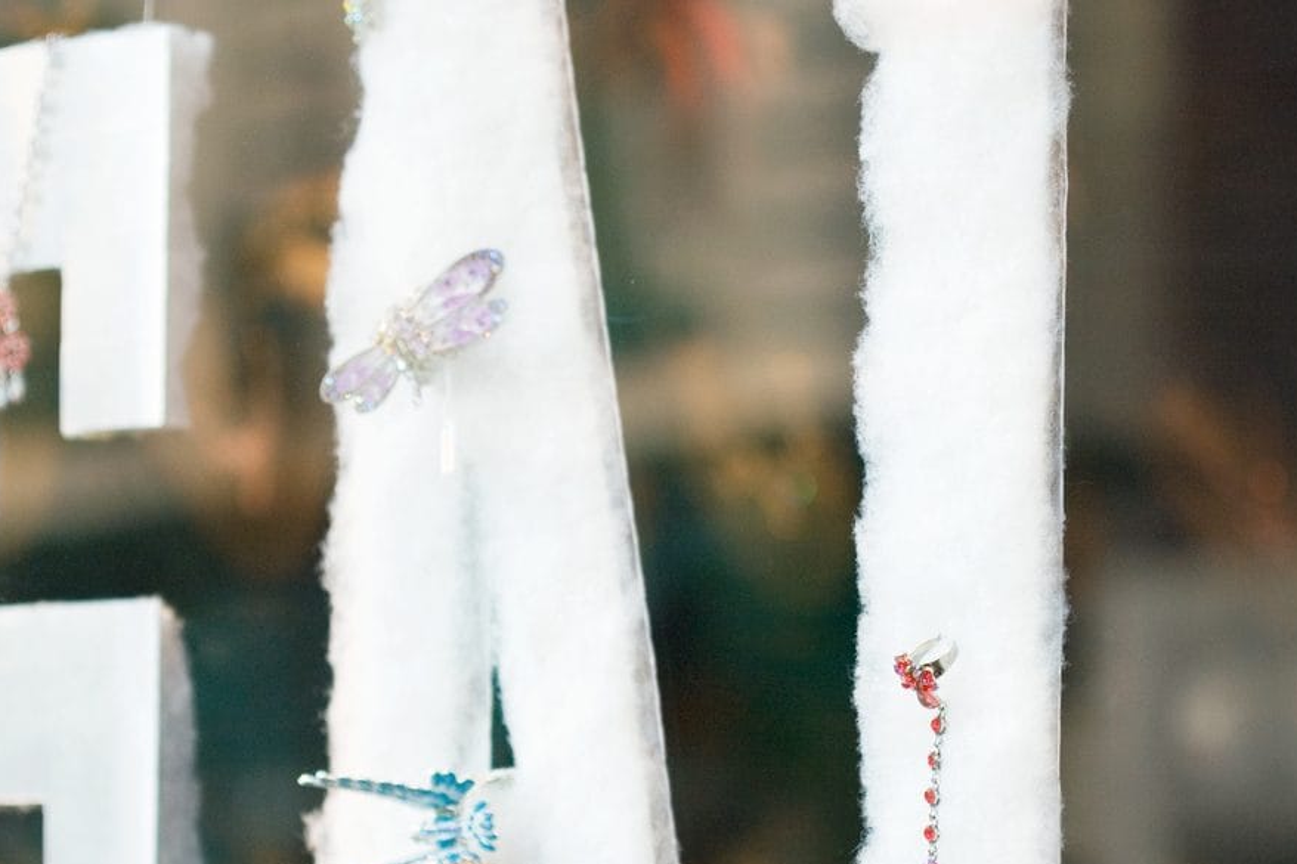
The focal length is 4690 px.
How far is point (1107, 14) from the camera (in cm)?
147.2
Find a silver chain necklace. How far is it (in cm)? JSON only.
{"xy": [5, 235], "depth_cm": 163.9}
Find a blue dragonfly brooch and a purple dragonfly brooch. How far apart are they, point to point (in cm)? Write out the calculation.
Blue dragonfly brooch: at (437, 835), depth ≈ 152.8 cm
Purple dragonfly brooch: at (421, 333), depth ≈ 154.5 cm
Difference in the image plane ≈ 16.5 cm
Depth difference = 154.5 − 152.8 = 1.7 cm
Straight-line distance = √(difference in the image plane² + depth difference²) = √(16.5² + 1.7²) = 16.6 cm
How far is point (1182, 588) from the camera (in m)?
1.442
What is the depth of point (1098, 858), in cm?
144.7
